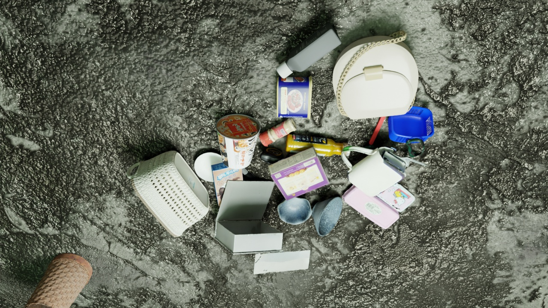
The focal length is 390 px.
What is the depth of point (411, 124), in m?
1.060
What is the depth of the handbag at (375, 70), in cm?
102.6
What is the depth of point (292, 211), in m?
1.230
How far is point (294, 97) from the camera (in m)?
1.047
